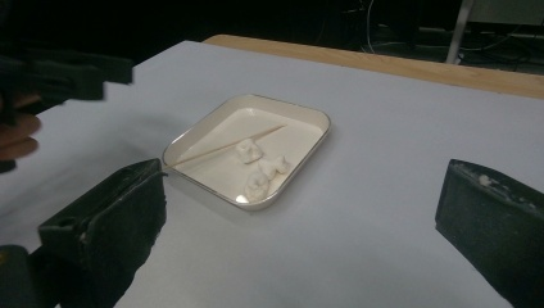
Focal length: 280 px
How far is the marshmallow at 250,153 located from the thin wooden skewer at 259,135? 4 cm
